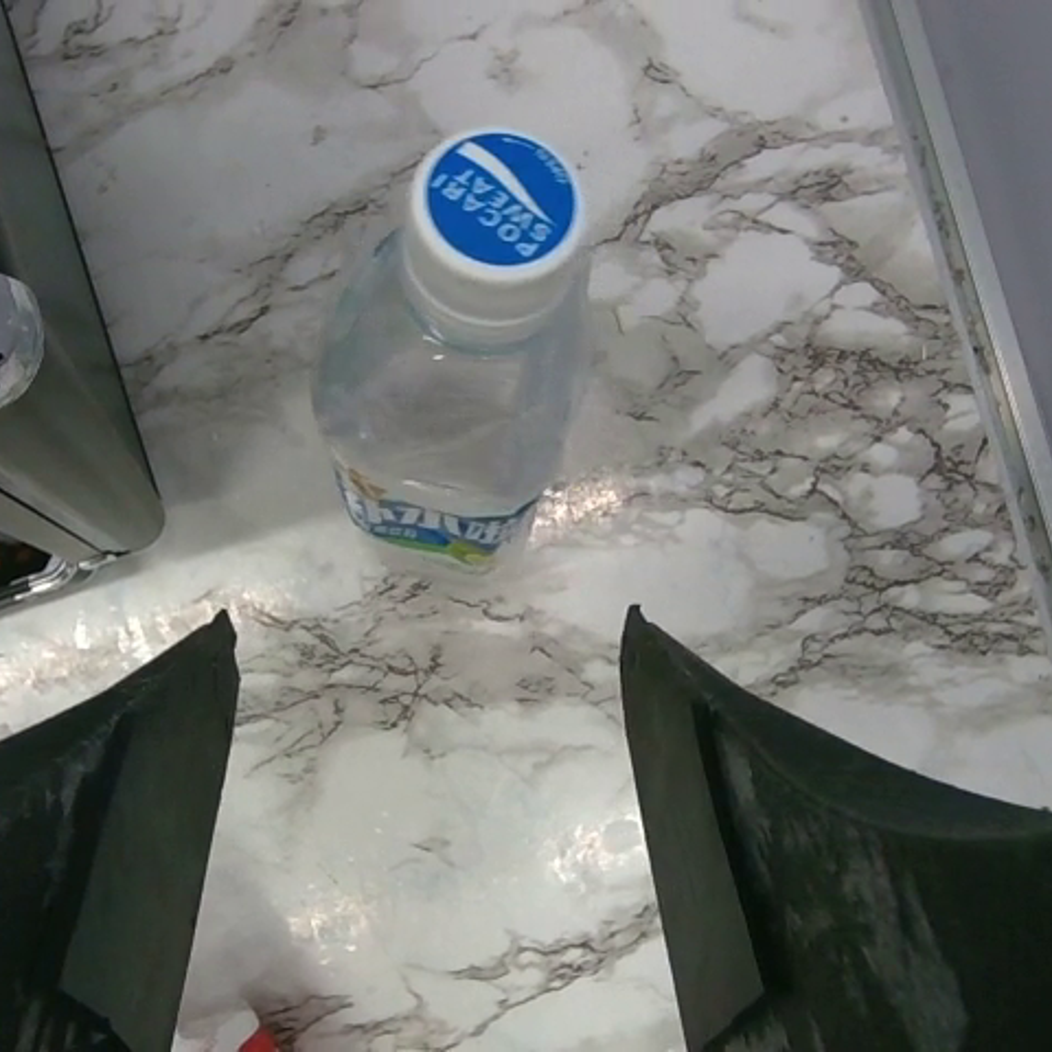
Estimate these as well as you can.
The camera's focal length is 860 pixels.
1. To pick up the blue-and-white cap, how wide is it across?
2.6 centimeters.
2. Find the distance between the blue-and-white cap and the camera.
A. 13.2 centimeters
B. 8.6 centimeters
A. 13.2 centimeters
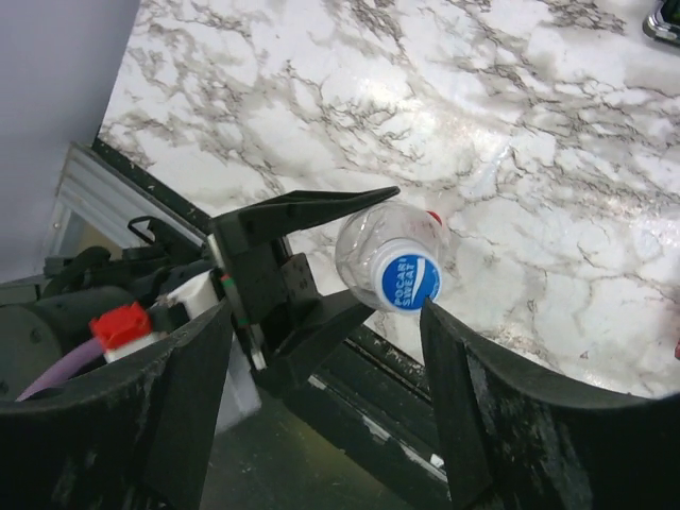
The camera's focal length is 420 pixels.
3. To pick up the cap at (405,271), how wide is it across?
A. 2.8 centimeters
B. 1.6 centimeters
A. 2.8 centimeters
4. Find the distance between the bottle and the camera.
A. 7.9 centimeters
B. 18.1 centimeters
C. 5.2 centimeters
D. 11.9 centimeters
B. 18.1 centimeters
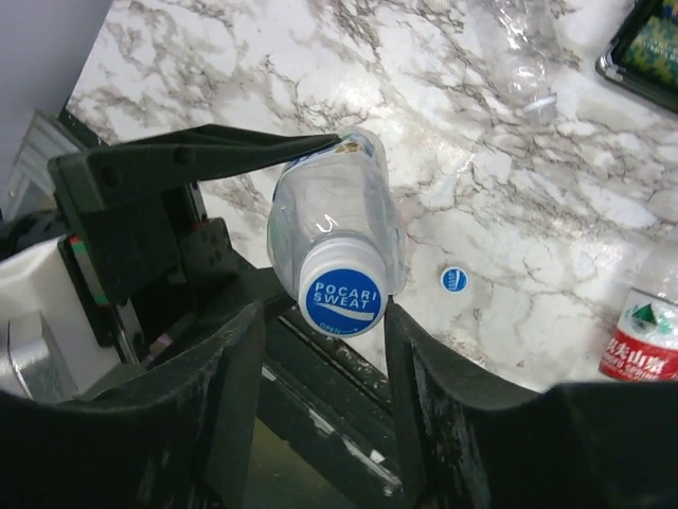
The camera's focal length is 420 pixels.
5. To pick up the bottle at (335,227), how wide is it across?
A. 6.2 centimeters
B. 1.5 centimeters
C. 3.1 centimeters
A. 6.2 centimeters
6. Find the distance between the blue label at (342,299) and the camera.
A. 25.7 centimeters
B. 13.6 centimeters
B. 13.6 centimeters
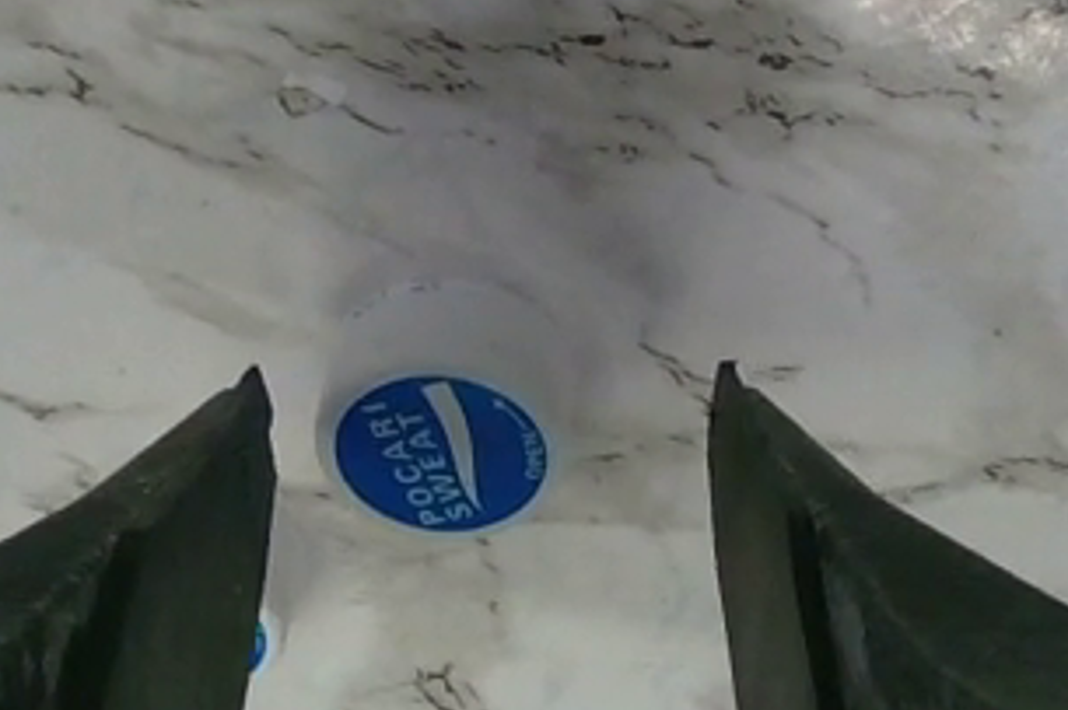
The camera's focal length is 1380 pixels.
7. To pick up the blue-green label at (446,456), how wide is it across?
A. 2.5 centimeters
B. 7.9 centimeters
C. 14.2 centimeters
D. 4.4 centimeters
A. 2.5 centimeters
8. Find the distance between the blue-green label at (446,456) and the camera.
A. 16.1 centimeters
B. 8.1 centimeters
A. 16.1 centimeters
